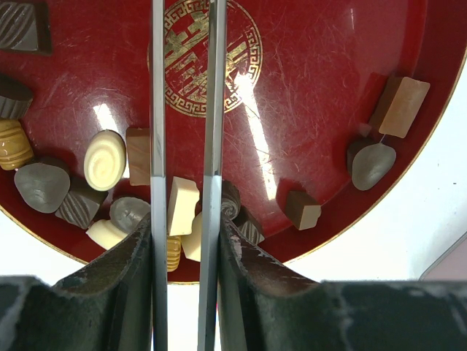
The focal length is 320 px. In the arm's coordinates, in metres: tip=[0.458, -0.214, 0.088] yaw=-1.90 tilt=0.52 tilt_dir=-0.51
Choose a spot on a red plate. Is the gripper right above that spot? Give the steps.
Red plate: at (317, 51)
Going straight down, the gripper lands at: (176, 166)
Offset right in the picture ≈ 0.089 m
Offset up in the picture ≈ 0.073 m
Picture right, in the arm's axes = (cos(yaw), sin(yaw)) = (cos(-1.90), sin(-1.90)) = (-0.323, -0.946)
Picture up, in the arm's axes = (-sin(yaw), cos(yaw)) = (0.946, -0.323)
Move = offset right × picture right + offset up × picture up = 0.089 × (-0.323, -0.946) + 0.073 × (0.946, -0.323) = (0.040, -0.108) m
Goal = tip + move = (0.458, -0.214) + (0.040, -0.108) = (0.498, -0.322) m
Distance to move = √(0.040² + (-0.108)²) = 0.115 m
Lined up (within 0.02 m)? 0.115 ≥ 0.02, so no
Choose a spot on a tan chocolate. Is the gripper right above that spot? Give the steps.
Tan chocolate: at (403, 95)
Going straight down, the gripper lands at: (176, 166)
Offset right in the picture ≈ 0.141 m
Offset up in the picture ≈ 0.047 m
Picture right, in the arm's axes = (cos(yaw), sin(yaw)) = (cos(-1.90), sin(-1.90)) = (-0.323, -0.946)
Picture up, in the arm's axes = (-sin(yaw), cos(yaw)) = (0.946, -0.323)
Move = offset right × picture right + offset up × picture up = 0.141 × (-0.323, -0.946) + 0.047 × (0.946, -0.323) = (-0.001, -0.149) m
Goal = tip + move = (0.458, -0.214) + (-0.001, -0.149) = (0.457, -0.363) m
Distance to move = √((-0.001)² + (-0.149)²) = 0.149 m
Lined up (within 0.02 m)? 0.149 ≥ 0.02, so no
